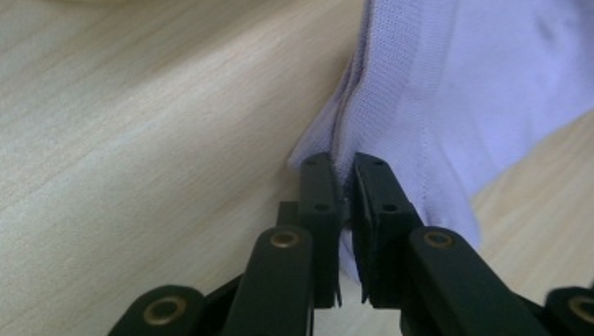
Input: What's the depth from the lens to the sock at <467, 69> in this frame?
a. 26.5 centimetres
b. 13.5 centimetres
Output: b. 13.5 centimetres
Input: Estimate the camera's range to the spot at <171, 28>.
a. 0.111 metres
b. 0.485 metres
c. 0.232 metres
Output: a. 0.111 metres
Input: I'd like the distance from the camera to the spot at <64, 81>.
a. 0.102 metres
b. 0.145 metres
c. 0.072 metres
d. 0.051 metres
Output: a. 0.102 metres
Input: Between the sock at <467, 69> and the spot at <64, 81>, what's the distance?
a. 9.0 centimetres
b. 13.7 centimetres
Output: b. 13.7 centimetres
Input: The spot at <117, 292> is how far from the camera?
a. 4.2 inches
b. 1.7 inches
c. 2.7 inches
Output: a. 4.2 inches
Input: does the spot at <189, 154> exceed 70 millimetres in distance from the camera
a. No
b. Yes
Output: b. Yes
